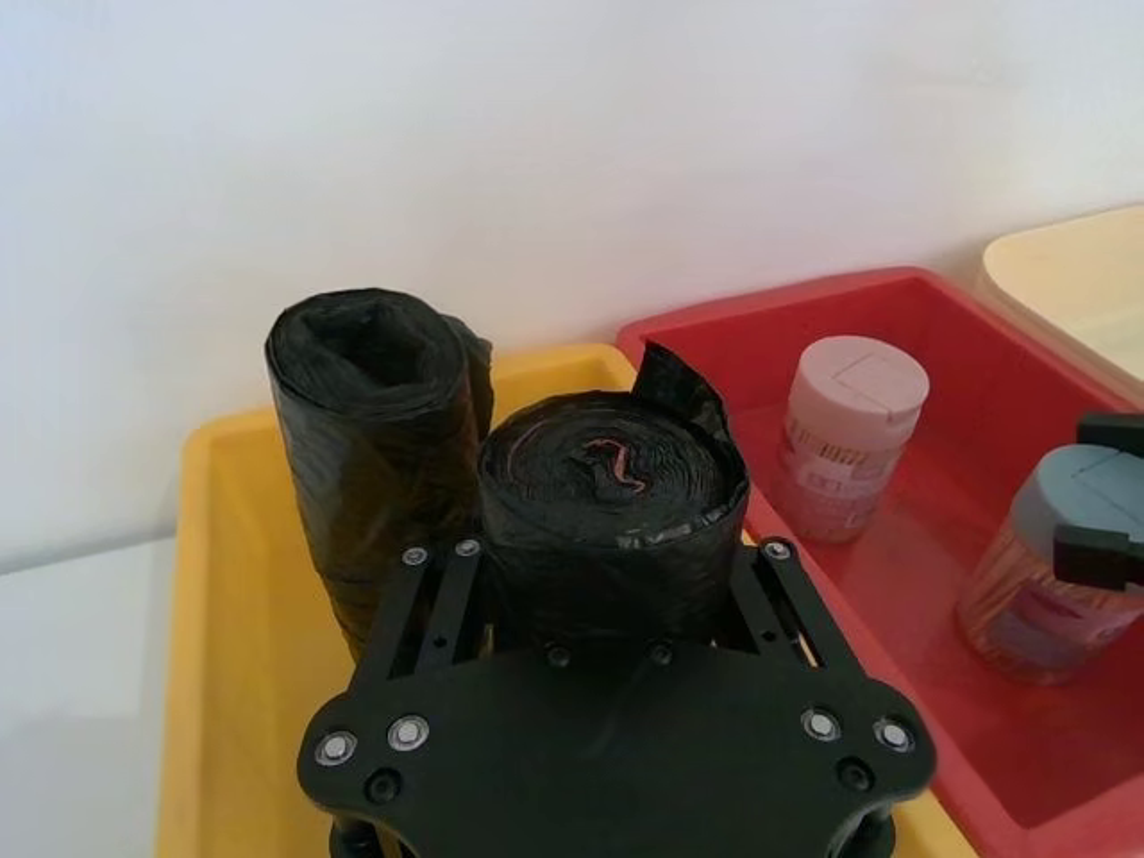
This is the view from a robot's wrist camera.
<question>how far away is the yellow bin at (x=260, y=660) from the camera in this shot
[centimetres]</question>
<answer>The yellow bin at (x=260, y=660) appears at a camera distance of 25.9 centimetres.</answer>
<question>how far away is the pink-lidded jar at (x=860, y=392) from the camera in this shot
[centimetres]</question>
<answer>The pink-lidded jar at (x=860, y=392) appears at a camera distance of 28.3 centimetres.</answer>
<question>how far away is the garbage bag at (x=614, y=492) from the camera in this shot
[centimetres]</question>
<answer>The garbage bag at (x=614, y=492) appears at a camera distance of 12.9 centimetres.</answer>
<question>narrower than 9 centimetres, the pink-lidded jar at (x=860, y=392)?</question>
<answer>Yes</answer>
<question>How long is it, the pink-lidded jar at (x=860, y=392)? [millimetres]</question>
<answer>The longest measurement of the pink-lidded jar at (x=860, y=392) is around 95 millimetres.</answer>
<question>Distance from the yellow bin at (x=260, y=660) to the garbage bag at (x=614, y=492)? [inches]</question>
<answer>The garbage bag at (x=614, y=492) and the yellow bin at (x=260, y=660) are 7.6 inches apart.</answer>
